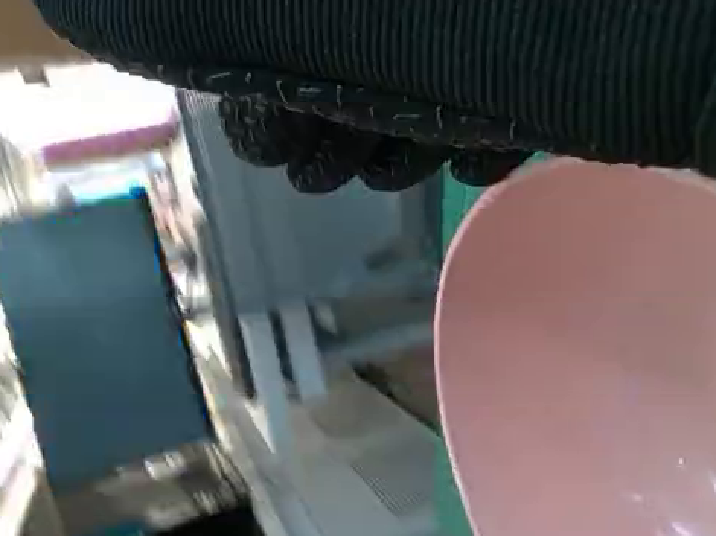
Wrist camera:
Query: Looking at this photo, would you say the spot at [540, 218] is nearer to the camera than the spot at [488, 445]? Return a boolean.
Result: true
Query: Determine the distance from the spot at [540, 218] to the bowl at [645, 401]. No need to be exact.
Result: 72 millimeters
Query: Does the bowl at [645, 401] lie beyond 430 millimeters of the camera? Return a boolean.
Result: false
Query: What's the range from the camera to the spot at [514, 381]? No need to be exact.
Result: 208 millimeters
